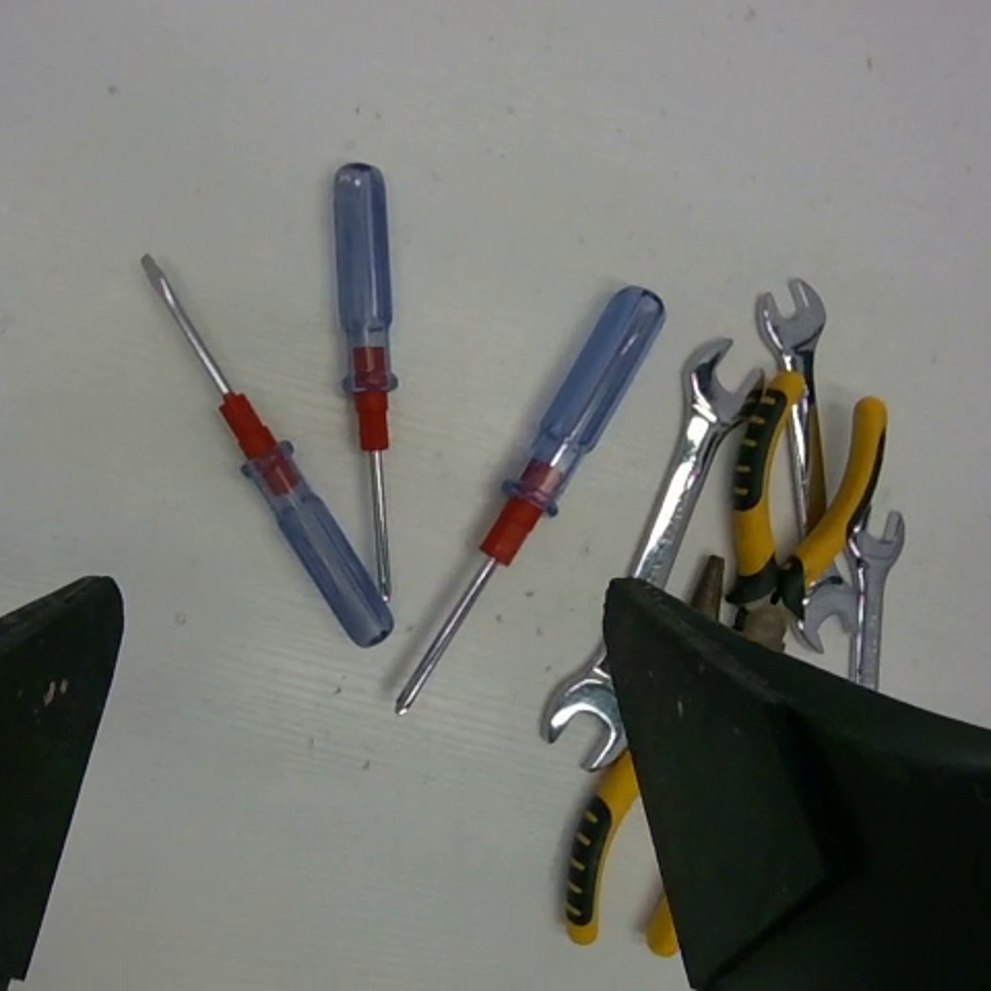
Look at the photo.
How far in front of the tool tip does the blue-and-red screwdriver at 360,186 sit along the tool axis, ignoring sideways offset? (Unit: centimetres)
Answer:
Approx. 18.6 centimetres
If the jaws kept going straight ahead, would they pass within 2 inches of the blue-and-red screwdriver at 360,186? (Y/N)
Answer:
Y
